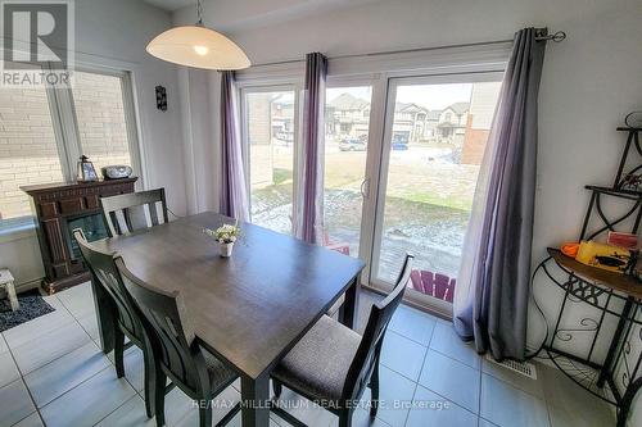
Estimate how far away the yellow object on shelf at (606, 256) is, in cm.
152.9
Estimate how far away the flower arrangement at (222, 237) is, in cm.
161.4
